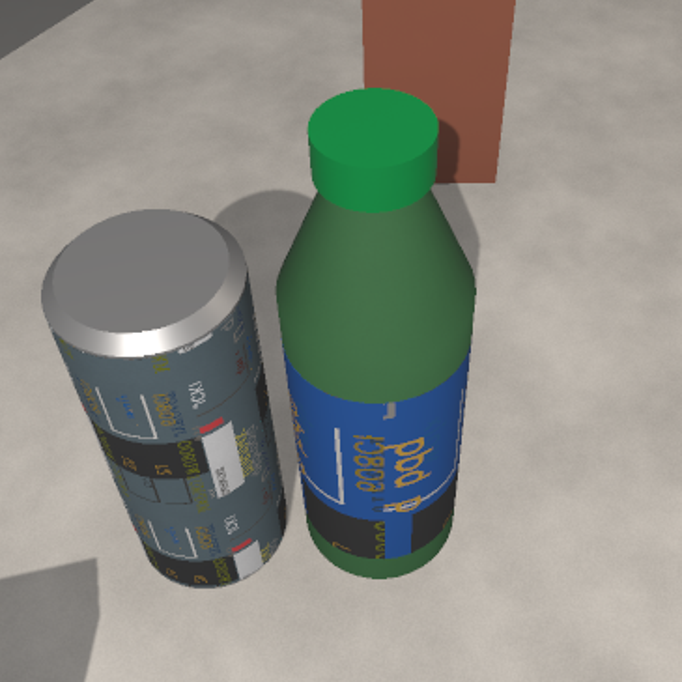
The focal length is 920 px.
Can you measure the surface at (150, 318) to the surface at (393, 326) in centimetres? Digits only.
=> 6
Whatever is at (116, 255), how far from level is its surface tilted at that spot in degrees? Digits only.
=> 0
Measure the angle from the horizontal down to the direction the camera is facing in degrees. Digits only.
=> 50
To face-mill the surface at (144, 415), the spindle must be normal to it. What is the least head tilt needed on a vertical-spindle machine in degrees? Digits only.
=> 90
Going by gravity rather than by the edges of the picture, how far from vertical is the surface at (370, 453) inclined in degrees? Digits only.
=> 0
